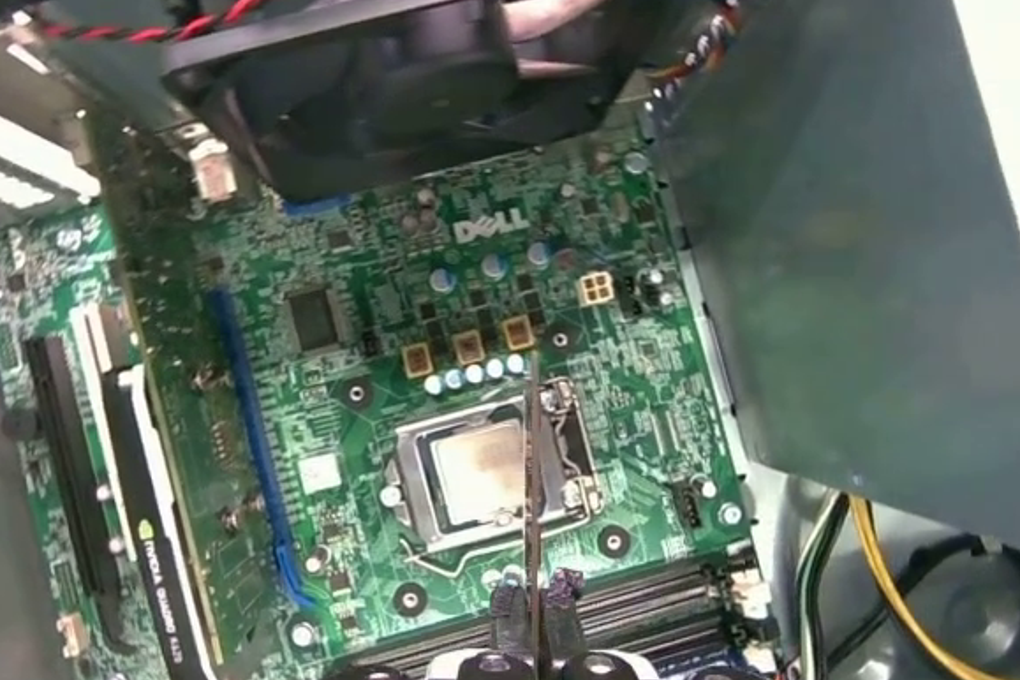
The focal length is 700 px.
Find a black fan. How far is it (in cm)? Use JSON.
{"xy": [485, 34], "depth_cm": 14.2}
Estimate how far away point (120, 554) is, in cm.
24.2
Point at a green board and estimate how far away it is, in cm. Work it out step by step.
Pixel: (580, 205)
Edges: (24, 456), (685, 296)
Size in the image = √((685 - 24)² + (456 - 296)²) = 680 px
Real size ≈ 24.2 cm
Distance = focal length · real size / size in the image = 700 · 24.2 / 680 = 24.9 cm
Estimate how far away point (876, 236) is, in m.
0.153
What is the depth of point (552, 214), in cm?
25.5
